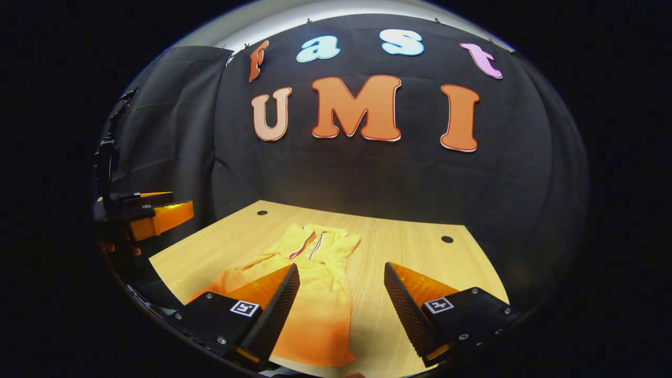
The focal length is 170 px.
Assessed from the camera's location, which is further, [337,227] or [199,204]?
[199,204]

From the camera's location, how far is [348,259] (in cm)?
43.9

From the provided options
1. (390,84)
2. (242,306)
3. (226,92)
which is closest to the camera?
(242,306)

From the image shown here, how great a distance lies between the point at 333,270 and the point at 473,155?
0.667m

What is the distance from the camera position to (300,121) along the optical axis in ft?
2.159

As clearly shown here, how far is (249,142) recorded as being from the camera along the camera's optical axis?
0.777 metres

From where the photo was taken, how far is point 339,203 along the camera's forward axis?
2.540 ft

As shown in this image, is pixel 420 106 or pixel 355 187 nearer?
pixel 420 106

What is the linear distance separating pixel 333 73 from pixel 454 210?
0.832m

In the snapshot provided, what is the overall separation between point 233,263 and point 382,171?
24.83 inches

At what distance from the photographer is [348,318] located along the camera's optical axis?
0.233 metres

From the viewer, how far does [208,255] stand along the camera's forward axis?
1.224ft

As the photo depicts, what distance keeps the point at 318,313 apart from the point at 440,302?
0.908ft

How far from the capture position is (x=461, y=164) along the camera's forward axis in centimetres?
51.7

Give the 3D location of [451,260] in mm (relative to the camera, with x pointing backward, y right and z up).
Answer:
(-383, 341, -226)

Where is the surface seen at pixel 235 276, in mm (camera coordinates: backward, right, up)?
(-296, -236, -219)

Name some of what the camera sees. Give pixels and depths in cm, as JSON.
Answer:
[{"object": "shirt", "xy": [315, 294], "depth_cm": 29.5}]

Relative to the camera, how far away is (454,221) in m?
0.622
